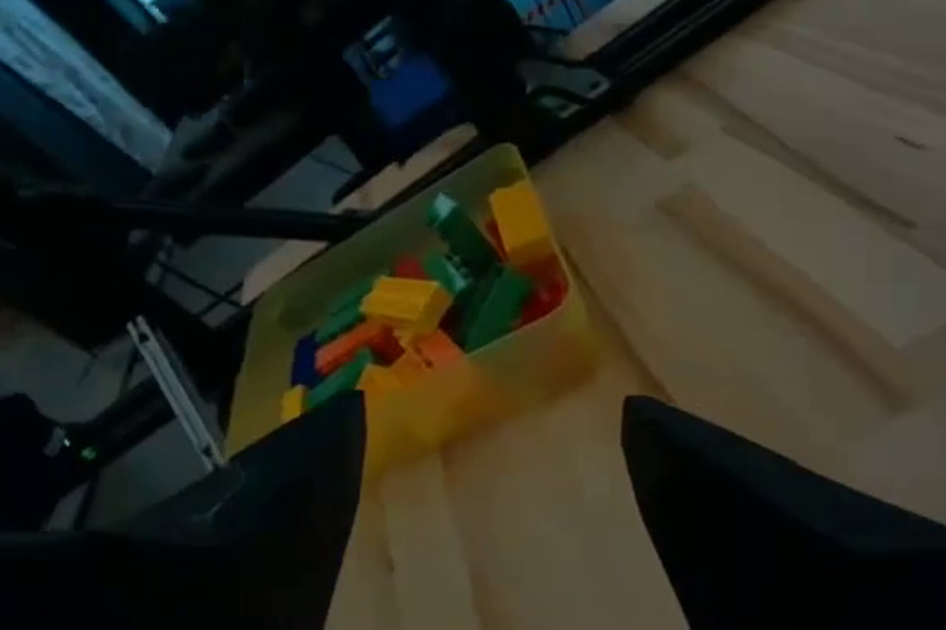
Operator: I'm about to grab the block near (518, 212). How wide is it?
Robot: 2.9 centimeters
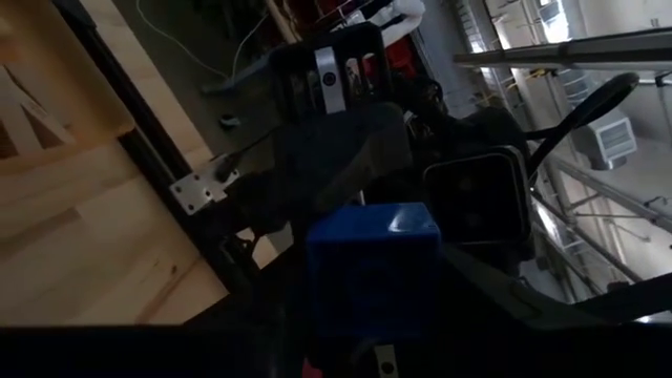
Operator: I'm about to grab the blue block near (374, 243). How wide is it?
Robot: 3.3 centimeters
